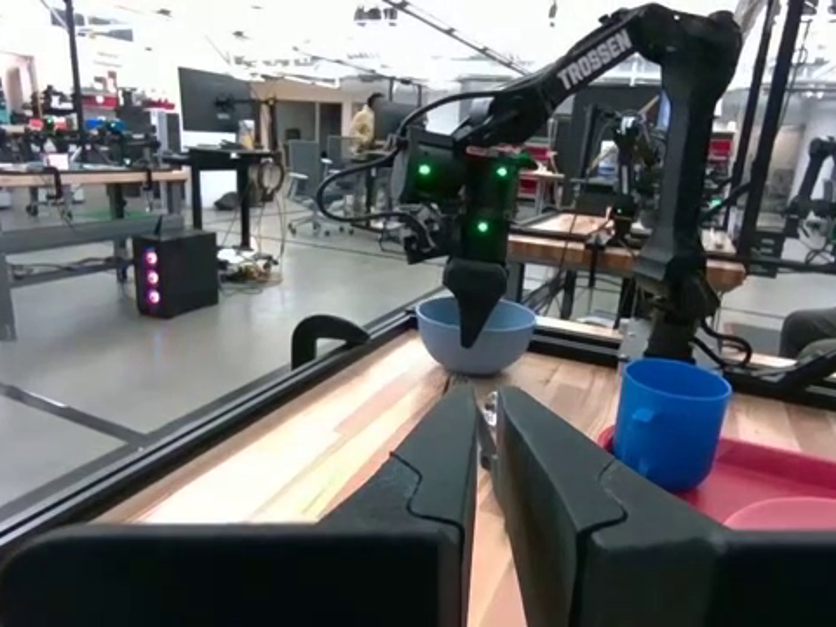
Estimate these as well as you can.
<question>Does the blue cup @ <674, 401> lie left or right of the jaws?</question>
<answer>Right.</answer>
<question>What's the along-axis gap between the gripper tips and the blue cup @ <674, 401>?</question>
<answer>29.9 cm.</answer>
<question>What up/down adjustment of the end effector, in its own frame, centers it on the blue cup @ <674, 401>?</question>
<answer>Down by 15.8 cm.</answer>
